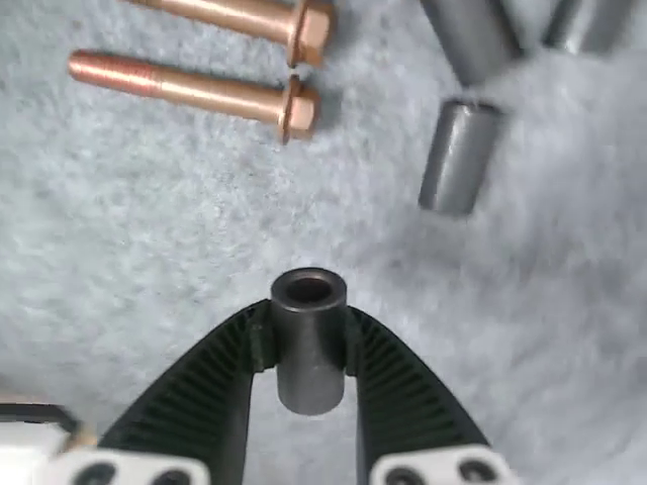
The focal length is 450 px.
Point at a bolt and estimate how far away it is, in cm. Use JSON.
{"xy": [290, 110], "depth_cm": 13.0}
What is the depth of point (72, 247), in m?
0.172
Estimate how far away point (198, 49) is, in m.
0.137
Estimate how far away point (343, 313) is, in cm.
12.0
